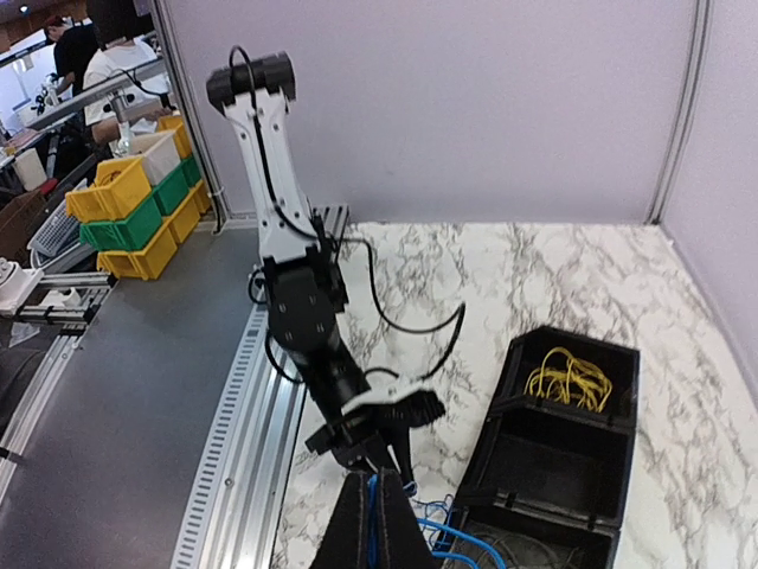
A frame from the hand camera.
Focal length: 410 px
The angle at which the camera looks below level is 43°.
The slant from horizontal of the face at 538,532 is 87°.
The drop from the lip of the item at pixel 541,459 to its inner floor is 0.08 meters.
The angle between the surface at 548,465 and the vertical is 90°.
